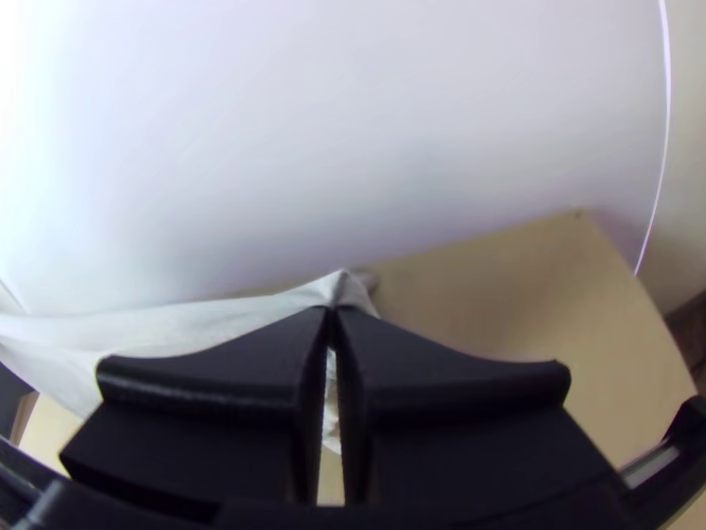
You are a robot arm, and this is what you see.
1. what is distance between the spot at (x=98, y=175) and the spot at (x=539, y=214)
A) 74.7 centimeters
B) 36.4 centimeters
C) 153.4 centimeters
A) 74.7 centimeters
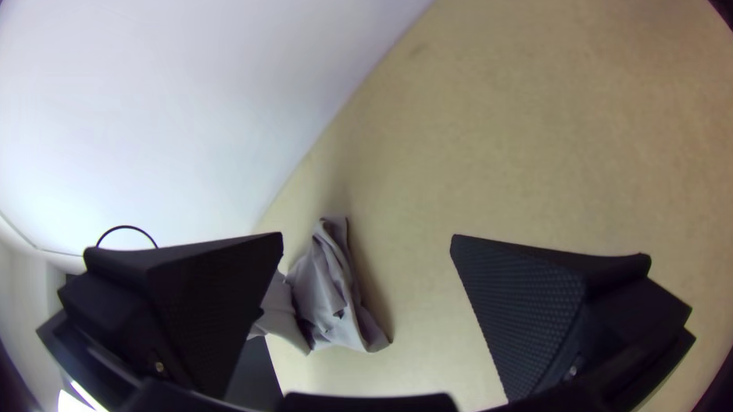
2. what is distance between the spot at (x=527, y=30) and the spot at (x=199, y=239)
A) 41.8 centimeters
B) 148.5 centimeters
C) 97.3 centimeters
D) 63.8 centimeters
C) 97.3 centimeters
